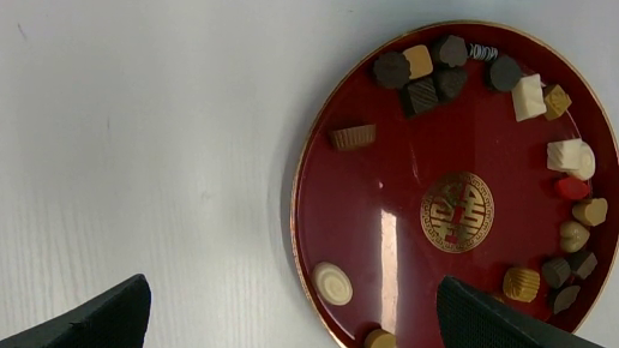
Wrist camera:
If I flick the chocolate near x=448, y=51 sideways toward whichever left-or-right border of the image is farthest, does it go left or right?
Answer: Left.
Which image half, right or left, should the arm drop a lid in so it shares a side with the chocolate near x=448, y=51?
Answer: Right.
